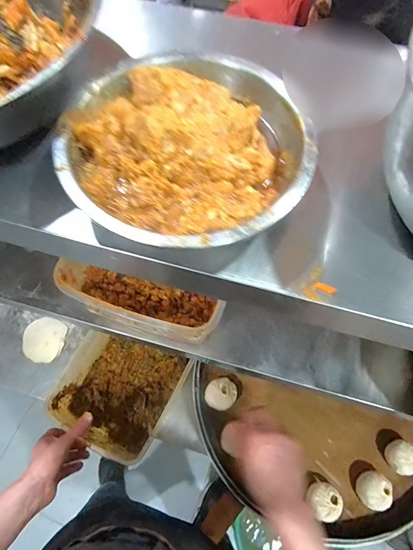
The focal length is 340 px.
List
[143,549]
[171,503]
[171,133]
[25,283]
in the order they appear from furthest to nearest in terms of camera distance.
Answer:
1. [171,503]
2. [25,283]
3. [143,549]
4. [171,133]

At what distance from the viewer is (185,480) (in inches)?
48.66

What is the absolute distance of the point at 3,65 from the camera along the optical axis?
0.256 m

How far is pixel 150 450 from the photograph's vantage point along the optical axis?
127.6cm

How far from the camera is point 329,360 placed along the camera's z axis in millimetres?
468

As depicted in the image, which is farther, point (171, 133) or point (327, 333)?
point (327, 333)

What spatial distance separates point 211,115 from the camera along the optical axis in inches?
8.94

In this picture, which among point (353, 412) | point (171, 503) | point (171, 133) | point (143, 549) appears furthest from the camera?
point (171, 503)

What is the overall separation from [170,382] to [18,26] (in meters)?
0.601

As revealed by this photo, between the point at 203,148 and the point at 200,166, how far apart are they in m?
0.012

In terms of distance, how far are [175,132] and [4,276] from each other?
410 millimetres

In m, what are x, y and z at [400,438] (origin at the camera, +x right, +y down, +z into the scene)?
(0.352, 0.297, 0.618)

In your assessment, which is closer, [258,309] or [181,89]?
[181,89]

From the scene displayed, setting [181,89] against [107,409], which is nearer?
[181,89]

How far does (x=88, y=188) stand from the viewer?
0.219m

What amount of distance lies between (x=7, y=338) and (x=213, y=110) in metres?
0.718

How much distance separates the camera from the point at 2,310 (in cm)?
75.9

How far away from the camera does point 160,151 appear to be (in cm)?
23.5

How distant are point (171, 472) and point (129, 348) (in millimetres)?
772

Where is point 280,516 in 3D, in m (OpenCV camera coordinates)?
(0.094, 0.306, 0.430)

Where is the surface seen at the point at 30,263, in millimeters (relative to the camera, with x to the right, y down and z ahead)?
(-261, -17, 506)

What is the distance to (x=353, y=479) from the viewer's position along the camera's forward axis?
59.7cm

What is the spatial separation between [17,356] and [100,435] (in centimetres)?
25.4
